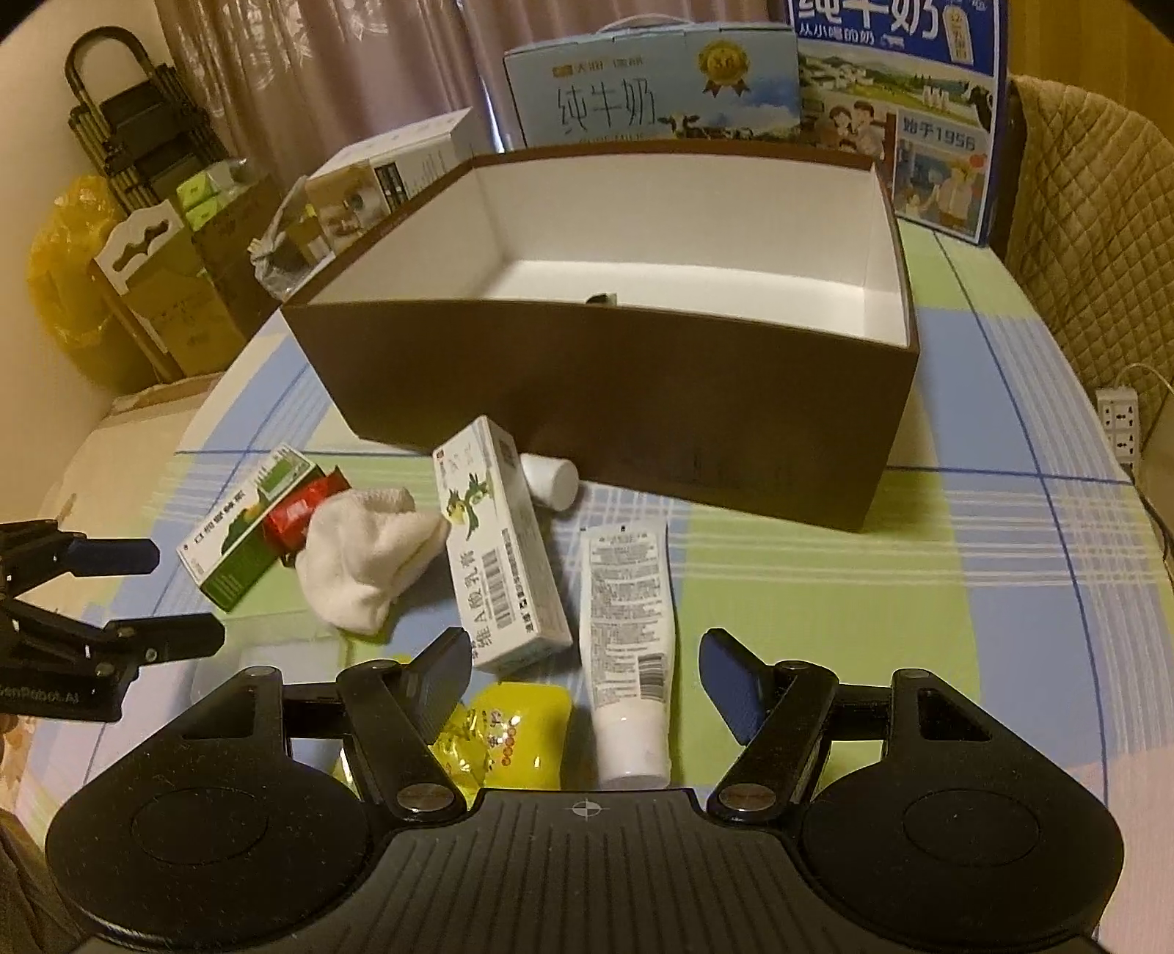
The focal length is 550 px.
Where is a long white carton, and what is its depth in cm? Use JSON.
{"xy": [495, 543], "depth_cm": 24.6}
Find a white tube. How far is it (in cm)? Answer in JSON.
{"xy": [628, 652], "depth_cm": 22.7}
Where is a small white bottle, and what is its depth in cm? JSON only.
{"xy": [551, 478], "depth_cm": 28.3}
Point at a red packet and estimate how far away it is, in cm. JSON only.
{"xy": [301, 514], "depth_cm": 29.1}
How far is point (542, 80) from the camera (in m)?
0.40
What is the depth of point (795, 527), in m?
0.27
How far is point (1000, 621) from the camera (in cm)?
20.9
